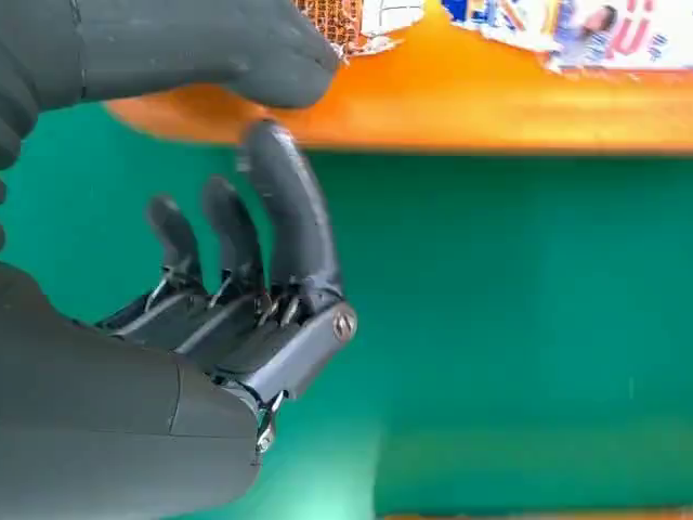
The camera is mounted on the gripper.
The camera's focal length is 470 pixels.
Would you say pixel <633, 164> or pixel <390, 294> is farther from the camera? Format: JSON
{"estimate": "pixel <390, 294>"}

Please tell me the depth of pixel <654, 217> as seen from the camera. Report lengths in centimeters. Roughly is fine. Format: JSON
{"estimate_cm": 21}

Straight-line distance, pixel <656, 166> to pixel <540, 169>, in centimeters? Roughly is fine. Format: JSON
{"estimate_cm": 5}

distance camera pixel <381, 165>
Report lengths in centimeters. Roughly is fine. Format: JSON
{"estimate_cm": 20}

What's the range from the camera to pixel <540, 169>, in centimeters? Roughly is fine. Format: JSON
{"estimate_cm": 20}

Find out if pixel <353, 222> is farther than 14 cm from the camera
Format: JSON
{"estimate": true}

